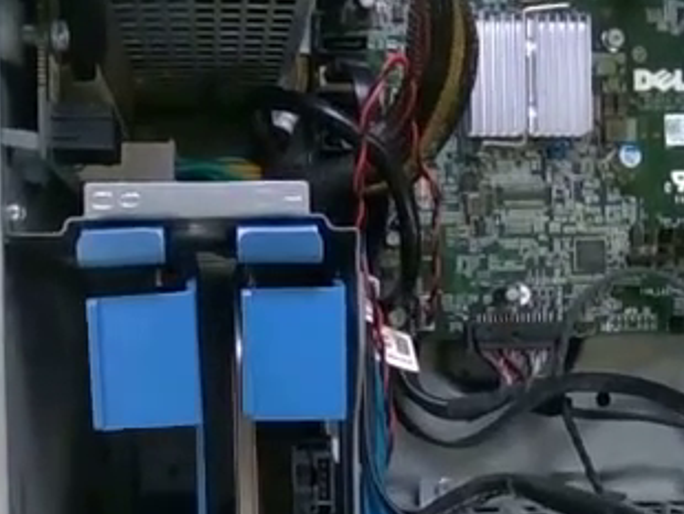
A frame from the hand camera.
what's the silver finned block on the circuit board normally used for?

it's a heatsink, used to draw heat away from a chip and keep it cool.

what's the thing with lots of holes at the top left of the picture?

it's a perforated metal grille.

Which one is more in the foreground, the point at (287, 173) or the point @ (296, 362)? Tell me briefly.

The point @ (296, 362), it seems.

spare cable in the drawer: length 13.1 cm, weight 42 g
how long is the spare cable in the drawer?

the spare cable is 13.1 cm long.

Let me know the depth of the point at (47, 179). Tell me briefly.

Around 17.5cm.

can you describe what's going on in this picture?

this is a look inside an open computer, with a green circuit board on the right and a metal bracket with blue plastic parts on the left. black, red and other coloured cables run between them. there's also a perforated metal panel near the top.

